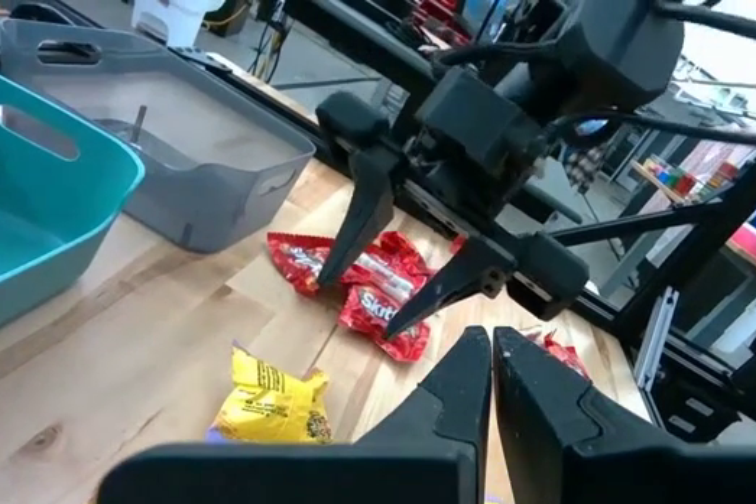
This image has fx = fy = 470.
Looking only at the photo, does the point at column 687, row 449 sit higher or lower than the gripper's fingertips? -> In the photo, the point at column 687, row 449 appears lower than the gripper's fingertips.
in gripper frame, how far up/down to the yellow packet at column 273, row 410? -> You'd move 10.1 centimetres down.
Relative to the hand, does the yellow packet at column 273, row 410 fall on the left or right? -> Confirmed: left.
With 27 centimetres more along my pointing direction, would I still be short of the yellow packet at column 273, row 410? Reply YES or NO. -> NO.
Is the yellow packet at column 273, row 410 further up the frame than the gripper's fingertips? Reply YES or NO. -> NO.
